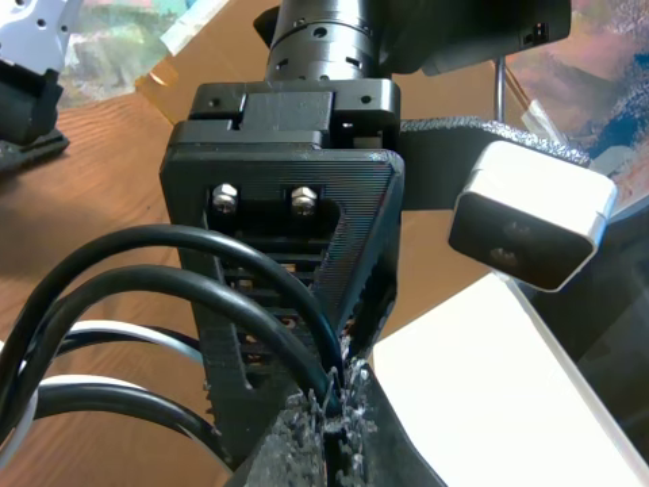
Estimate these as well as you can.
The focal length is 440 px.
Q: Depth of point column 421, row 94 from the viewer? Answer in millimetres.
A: 880 millimetres
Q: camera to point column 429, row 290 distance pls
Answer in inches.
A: 41.4 inches
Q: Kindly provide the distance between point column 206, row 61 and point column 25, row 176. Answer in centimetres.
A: 48.5 centimetres
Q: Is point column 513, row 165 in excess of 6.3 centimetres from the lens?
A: yes
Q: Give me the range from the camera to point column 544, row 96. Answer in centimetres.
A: 90.5 centimetres
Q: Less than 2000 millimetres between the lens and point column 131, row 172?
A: yes
